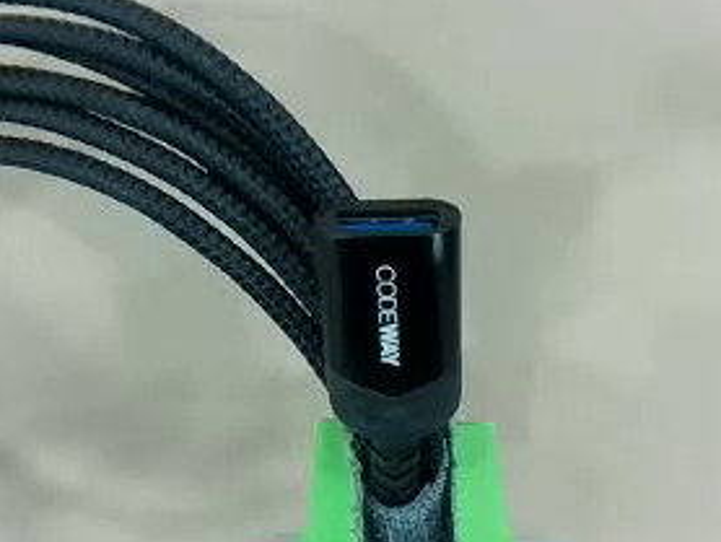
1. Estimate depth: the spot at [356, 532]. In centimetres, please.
Around 11.7 cm.
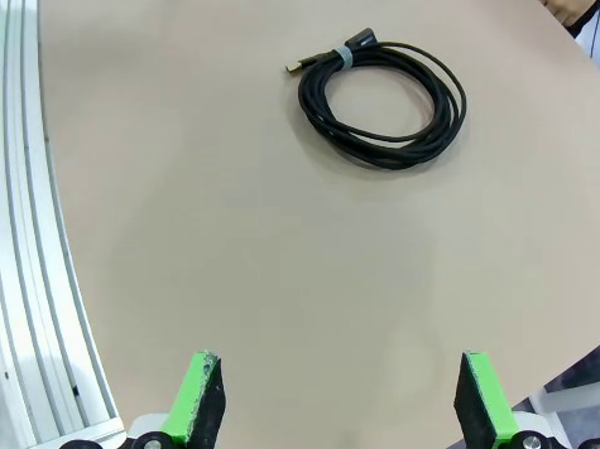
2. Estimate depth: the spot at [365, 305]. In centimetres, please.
Around 30.9 cm.
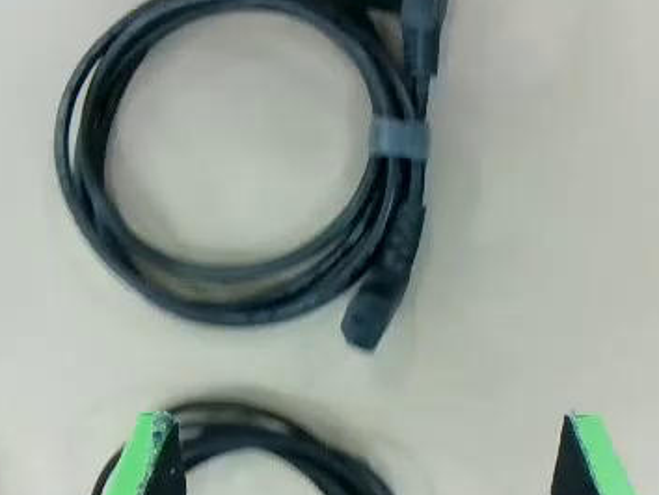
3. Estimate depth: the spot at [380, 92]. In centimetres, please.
Around 25.5 cm.
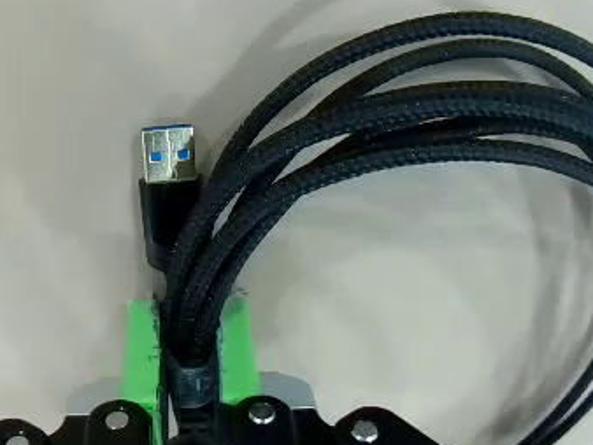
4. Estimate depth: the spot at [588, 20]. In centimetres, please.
Around 14.5 cm.
